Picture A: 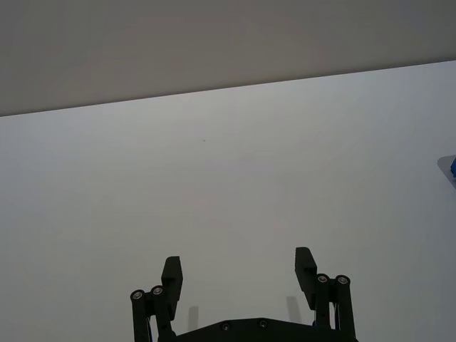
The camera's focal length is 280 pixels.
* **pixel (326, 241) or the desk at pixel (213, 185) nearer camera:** pixel (326, 241)
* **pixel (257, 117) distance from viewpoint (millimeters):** 396
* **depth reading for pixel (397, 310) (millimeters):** 213
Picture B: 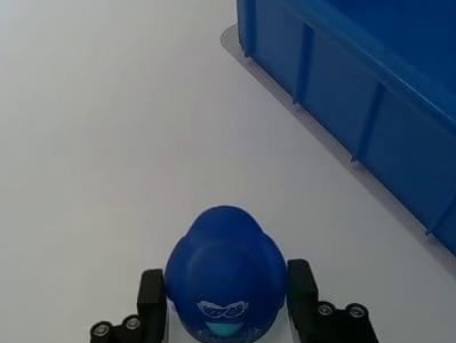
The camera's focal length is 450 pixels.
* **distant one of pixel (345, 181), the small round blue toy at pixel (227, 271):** pixel (345, 181)
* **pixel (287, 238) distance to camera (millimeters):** 204
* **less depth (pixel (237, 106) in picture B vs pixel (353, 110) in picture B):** pixel (353, 110) in picture B
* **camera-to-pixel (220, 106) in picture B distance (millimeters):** 248
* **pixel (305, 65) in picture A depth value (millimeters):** 457
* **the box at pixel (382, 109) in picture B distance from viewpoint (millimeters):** 180
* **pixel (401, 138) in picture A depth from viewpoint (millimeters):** 339
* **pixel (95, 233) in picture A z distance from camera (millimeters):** 294
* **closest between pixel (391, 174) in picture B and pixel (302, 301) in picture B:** pixel (302, 301) in picture B
